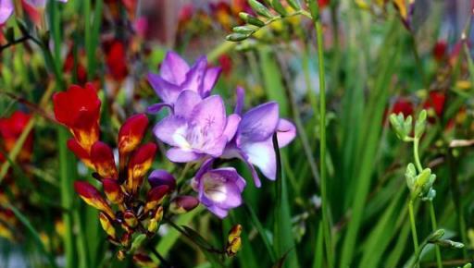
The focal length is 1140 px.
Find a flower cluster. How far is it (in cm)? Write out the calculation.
Pixel: (110, 173)
Edges: (73, 86), (149, 236)
Size in the image = sqrt((149 - 73)**2 + (236 - 86)**2) = 168 px
Physical size ~ 10.9 cm
Depth = focal length * physical size / size in the image = 1140 * 10.9 / 168 = 74.0 cm
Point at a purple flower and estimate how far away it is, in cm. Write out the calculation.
Pixel: (260, 138)
Edges: (255, 185), (264, 103)
Size in the image = sqrt((264 - 255)**2 + (185 - 103)**2) = 82 px
Physical size ~ 5.5 cm
Depth = focal length * physical size / size in the image = 1140 * 5.5 / 82 = 76.5 cm
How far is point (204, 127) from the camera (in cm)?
77.0
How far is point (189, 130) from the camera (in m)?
0.772
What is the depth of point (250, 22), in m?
0.743
